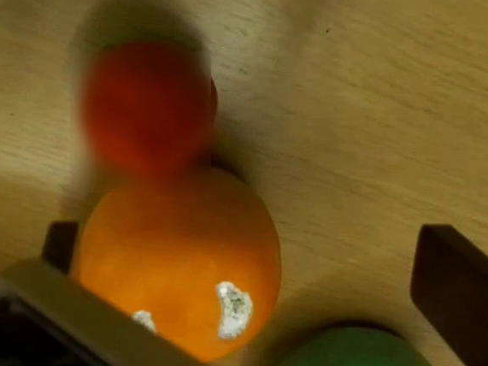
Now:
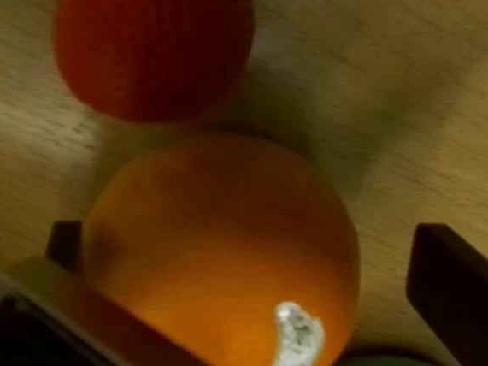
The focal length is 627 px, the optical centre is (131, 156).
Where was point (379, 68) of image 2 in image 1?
[313, 114]
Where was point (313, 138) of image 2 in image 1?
[272, 166]
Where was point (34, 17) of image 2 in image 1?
[63, 97]
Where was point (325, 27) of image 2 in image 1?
[271, 89]
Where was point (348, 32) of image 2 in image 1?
[288, 91]
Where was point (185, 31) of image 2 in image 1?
[168, 111]
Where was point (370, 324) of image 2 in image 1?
[335, 303]
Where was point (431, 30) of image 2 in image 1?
[347, 86]
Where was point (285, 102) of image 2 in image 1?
[249, 142]
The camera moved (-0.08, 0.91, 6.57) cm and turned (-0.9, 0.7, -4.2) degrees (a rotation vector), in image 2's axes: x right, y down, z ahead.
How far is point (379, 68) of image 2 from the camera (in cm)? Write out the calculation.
In image 1: (313, 114)
Lens distortion: small
With the camera's turn undone = (313, 114) rotated by (0.9, -0.7, 4.2) degrees = (308, 117)
Shift in x = 308 - 379 = -71 px
Pixels from centre = 308 - 131 = 177 px
Depth = (focal length · move right - pixels from centre · move ahead) / shift = (627 · (-0.08) - 177 · 6.57) / (-71) = (-50.16 - 1162.89) / (-71) = -1213.05 / (-71) = 17.1 cm
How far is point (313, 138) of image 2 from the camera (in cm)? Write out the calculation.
In image 1: (272, 166)
Lens distortion: small
With the camera's turn undone = (272, 166) rotated by (0.9, -0.7, 4.2) degrees = (263, 166)
Shift in x = 263 - 313 = -50 px
Pixels from centre = 263 - 131 = 132 px
Depth = (focal length · move right - pixels from centre · move ahead) / shift = (627 · (-0.08) - 132 · 6.57) / (-50) = (-50.16 - 867.24) / (-50) = -917.4 / (-50) = 18.3 cm
